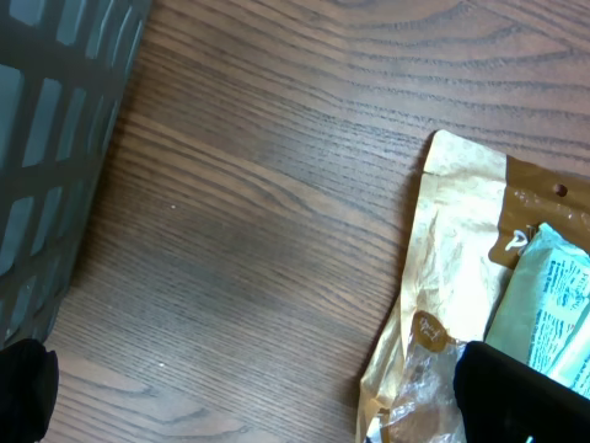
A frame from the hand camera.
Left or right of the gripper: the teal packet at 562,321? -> right
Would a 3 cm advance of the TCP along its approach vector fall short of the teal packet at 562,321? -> Yes.
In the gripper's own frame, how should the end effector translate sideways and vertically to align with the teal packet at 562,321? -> Right by 15.6 cm and down by 5.5 cm.
